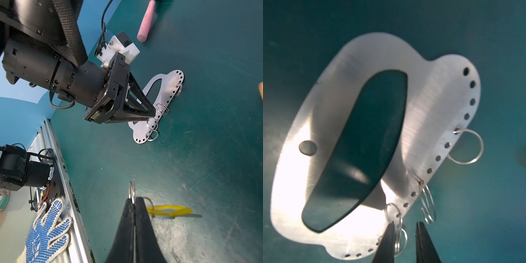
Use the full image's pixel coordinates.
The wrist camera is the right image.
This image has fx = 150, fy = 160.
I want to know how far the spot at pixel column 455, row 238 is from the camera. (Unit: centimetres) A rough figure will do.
15 centimetres
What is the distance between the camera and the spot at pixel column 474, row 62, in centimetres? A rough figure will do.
8 centimetres
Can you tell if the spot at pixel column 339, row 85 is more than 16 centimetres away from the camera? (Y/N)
N
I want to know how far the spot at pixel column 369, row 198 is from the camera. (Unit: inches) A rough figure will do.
4 inches
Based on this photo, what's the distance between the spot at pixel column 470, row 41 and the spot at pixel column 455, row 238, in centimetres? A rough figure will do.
17 centimetres
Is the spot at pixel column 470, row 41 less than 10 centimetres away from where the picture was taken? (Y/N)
Y
